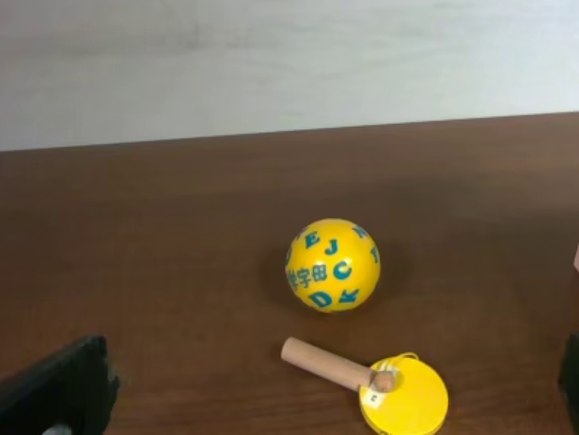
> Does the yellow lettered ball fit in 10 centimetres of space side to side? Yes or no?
yes
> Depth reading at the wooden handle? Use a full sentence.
The estimated depth of the wooden handle from the camera is 27.5 centimetres.
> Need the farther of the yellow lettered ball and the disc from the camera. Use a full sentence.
Of the yellow lettered ball and the disc, the camera is farther from the yellow lettered ball.
